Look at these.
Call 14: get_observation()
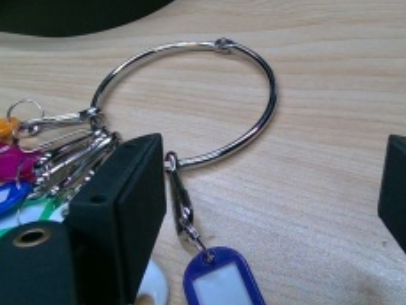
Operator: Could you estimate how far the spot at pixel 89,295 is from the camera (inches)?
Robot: 2.9 inches
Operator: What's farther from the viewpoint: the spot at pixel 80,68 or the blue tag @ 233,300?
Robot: the spot at pixel 80,68
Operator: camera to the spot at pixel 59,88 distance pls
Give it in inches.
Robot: 8.4 inches
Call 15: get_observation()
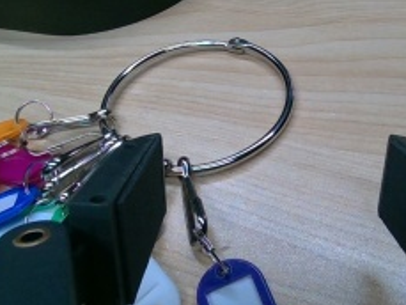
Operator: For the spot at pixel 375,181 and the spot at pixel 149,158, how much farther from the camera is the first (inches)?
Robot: 1.6 inches
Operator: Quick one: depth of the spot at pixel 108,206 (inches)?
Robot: 2.7 inches
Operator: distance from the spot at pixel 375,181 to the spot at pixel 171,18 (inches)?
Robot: 6.1 inches
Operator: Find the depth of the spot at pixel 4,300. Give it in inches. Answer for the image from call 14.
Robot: 2.2 inches
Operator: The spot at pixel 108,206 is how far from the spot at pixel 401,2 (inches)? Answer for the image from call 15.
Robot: 7.8 inches
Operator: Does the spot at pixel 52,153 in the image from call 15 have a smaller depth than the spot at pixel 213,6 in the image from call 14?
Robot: yes
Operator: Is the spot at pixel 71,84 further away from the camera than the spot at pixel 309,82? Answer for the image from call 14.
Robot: yes
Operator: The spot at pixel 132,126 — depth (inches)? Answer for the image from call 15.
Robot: 7.0 inches
